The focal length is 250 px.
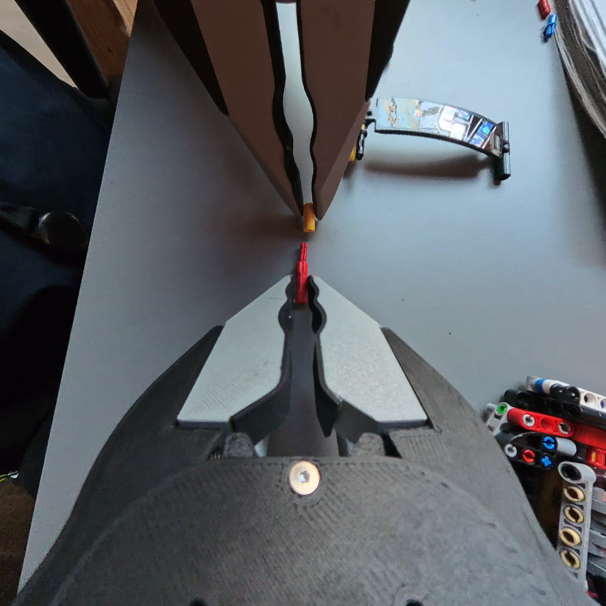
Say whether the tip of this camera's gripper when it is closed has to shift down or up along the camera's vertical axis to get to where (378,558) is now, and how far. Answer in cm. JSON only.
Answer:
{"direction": "down", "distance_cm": 5.4}

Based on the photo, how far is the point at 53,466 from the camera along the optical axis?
0.441 ft

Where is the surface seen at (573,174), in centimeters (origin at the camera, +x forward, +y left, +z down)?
(16.9, -18.0, -8.6)

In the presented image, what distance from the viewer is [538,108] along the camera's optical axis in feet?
0.588

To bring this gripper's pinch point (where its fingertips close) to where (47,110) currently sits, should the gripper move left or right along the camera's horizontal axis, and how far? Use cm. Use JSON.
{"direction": "left", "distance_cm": 19.6}

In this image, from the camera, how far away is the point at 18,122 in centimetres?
17.5

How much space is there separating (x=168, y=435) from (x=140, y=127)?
20.5 cm

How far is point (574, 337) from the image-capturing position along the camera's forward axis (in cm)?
14.9

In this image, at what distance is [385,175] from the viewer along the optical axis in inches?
6.65

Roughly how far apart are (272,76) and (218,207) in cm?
8.1

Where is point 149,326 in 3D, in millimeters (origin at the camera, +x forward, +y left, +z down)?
(149, 90, 14)

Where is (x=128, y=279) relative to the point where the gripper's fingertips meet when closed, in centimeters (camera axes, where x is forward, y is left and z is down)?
(0.2, 10.6, 0.0)

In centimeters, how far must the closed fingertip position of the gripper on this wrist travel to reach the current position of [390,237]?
6.3

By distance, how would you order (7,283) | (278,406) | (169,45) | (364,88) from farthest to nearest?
(169,45), (7,283), (364,88), (278,406)

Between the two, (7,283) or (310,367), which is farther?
(7,283)

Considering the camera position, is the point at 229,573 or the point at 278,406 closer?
the point at 229,573

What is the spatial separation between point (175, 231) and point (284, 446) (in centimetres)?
14.3

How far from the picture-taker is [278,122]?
0.385 feet

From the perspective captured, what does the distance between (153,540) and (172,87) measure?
0.246 metres

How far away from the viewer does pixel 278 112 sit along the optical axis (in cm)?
11.6

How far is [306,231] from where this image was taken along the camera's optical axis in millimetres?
156

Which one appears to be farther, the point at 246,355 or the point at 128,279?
the point at 128,279

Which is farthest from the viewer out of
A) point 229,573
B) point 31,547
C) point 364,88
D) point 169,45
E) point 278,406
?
point 169,45

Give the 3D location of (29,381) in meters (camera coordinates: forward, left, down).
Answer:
(0.213, 0.229, 0.065)

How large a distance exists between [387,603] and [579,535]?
0.413ft

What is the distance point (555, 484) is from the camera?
0.367 feet

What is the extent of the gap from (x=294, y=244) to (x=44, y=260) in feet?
0.591
